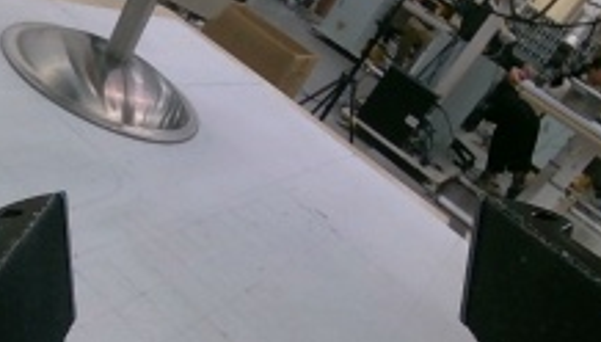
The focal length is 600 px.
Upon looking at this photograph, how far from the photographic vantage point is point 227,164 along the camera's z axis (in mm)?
419

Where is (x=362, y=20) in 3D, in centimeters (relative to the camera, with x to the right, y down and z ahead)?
(45.8, -116.1, 484.1)

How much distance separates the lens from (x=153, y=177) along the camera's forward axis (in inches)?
13.37

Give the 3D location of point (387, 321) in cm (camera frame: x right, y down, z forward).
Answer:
(5.0, 8.9, 36.2)

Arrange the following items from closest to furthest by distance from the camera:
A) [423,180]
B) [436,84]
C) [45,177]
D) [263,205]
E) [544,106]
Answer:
[45,177]
[263,205]
[544,106]
[423,180]
[436,84]

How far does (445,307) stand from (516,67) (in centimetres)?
325.0

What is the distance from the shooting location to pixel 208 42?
663 millimetres

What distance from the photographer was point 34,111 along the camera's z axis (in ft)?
1.062

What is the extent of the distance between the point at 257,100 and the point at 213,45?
11.8cm

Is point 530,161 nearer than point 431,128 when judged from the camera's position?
No

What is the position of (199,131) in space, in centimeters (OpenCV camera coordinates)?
(-7.5, -2.9, 43.7)

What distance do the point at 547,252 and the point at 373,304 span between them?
0.947ft

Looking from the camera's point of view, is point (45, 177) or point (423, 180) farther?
point (423, 180)

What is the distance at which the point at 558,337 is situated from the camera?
86 mm

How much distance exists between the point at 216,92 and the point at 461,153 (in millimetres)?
3411

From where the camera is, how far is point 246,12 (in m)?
2.421

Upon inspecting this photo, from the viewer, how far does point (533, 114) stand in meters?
3.574

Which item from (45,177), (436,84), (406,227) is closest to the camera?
(45,177)

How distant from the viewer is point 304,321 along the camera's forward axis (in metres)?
0.308

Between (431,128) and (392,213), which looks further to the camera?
(431,128)

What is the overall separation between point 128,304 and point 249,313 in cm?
6.7

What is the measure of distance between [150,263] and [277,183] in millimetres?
181

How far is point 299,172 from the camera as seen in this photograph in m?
0.487
